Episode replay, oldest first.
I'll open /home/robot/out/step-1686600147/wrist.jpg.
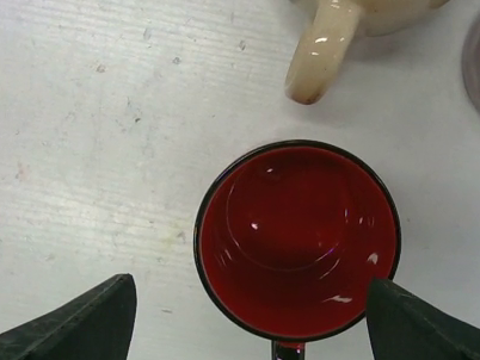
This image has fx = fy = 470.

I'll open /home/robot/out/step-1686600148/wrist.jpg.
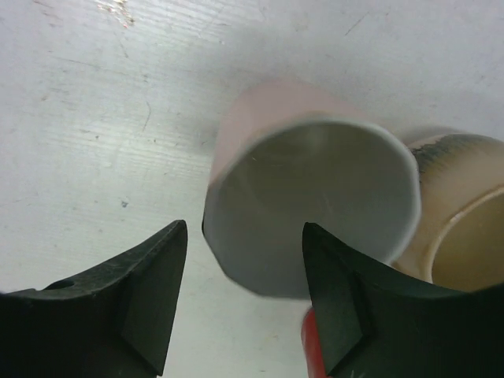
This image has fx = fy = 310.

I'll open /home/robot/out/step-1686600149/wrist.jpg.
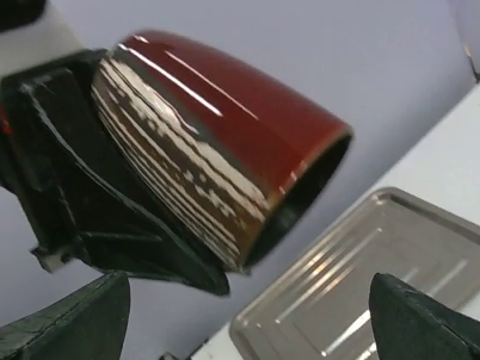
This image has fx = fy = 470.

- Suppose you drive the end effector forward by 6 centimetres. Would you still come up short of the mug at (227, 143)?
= no
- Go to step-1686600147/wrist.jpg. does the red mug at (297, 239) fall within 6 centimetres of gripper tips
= no
